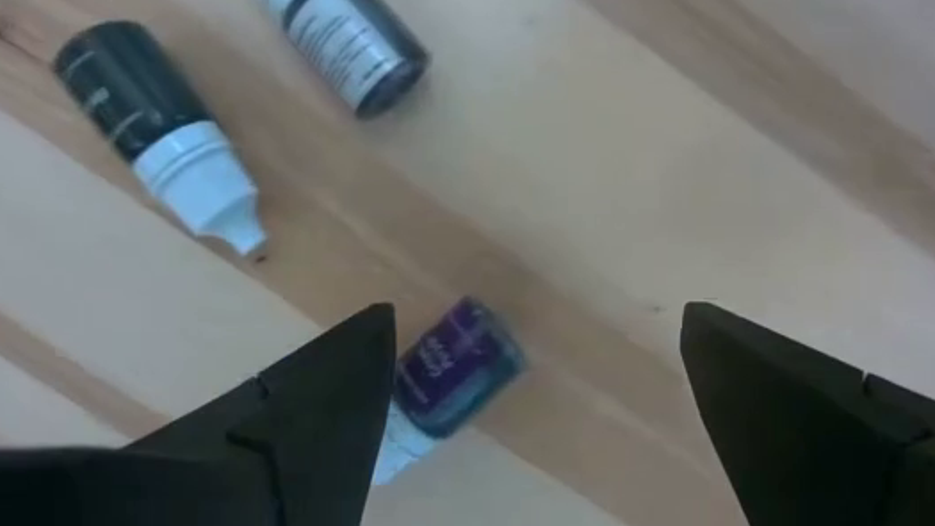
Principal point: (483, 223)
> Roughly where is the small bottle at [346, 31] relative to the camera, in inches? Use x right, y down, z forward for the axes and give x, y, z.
-1.0, -1.4, 4.1
